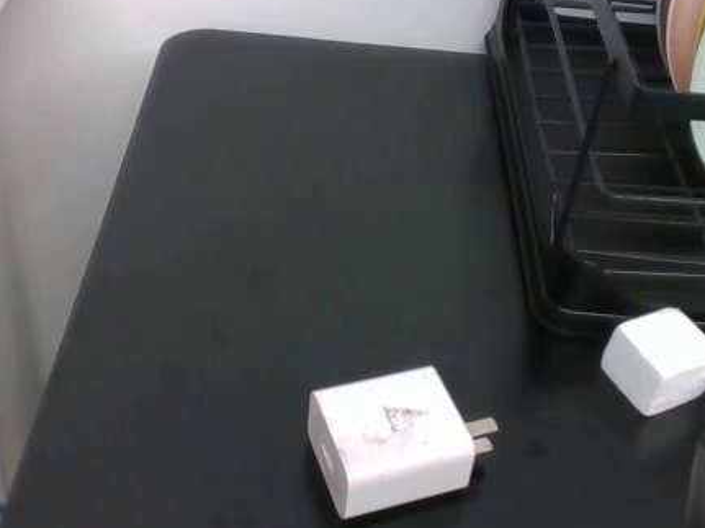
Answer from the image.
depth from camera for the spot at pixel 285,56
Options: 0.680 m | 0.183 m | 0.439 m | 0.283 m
0.680 m
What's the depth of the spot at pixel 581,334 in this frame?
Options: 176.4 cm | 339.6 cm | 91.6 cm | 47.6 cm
47.6 cm
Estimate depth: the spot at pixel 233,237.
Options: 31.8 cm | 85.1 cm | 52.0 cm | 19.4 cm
52.0 cm
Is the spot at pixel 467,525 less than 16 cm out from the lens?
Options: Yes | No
No
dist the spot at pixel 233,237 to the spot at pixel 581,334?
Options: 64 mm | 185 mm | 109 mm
185 mm
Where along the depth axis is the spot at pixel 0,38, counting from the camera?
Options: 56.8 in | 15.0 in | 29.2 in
29.2 in
